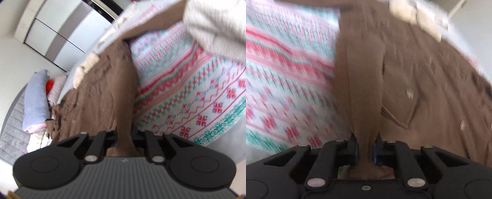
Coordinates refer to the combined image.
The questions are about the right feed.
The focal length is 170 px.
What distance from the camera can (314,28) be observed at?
29.8 cm

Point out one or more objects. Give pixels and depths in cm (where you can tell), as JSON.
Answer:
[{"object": "cream fleece collar", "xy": [413, 13], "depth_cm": 61.6}, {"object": "patterned blanket", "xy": [255, 58], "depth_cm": 19.4}, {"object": "large brown coat", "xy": [426, 76]}]

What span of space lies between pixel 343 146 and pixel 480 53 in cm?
203.1

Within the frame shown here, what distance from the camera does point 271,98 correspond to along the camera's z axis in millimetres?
180

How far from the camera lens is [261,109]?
0.167 m

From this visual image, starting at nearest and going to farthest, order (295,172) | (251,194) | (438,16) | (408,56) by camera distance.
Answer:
(251,194) → (295,172) → (408,56) → (438,16)

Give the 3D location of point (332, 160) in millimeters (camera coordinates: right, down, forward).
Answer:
(-18, 31, 81)

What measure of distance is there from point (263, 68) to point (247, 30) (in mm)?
91

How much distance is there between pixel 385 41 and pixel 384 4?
0.277 meters

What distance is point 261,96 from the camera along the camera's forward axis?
175 millimetres

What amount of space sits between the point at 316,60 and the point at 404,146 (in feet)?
0.676

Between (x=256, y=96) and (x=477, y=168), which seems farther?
(x=256, y=96)

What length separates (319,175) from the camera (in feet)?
0.218

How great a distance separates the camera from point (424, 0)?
128.7cm

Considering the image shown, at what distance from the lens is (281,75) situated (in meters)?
0.206

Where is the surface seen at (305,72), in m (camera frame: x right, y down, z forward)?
(-0.090, -0.038, 0.230)

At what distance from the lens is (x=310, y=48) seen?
0.858ft

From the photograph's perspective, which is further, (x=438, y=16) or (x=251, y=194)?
(x=438, y=16)
